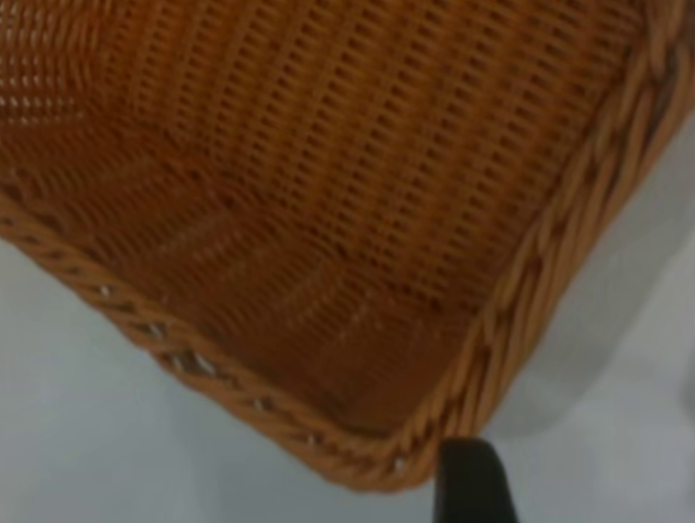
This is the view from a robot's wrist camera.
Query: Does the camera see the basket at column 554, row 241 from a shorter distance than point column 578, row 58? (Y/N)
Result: Y
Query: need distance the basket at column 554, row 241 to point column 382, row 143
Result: 12.7 cm
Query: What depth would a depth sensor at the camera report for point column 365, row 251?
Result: 31.9 cm
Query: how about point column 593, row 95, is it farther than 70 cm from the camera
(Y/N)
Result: N
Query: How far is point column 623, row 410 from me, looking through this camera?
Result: 28.3 cm
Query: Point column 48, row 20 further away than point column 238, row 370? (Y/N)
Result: Y
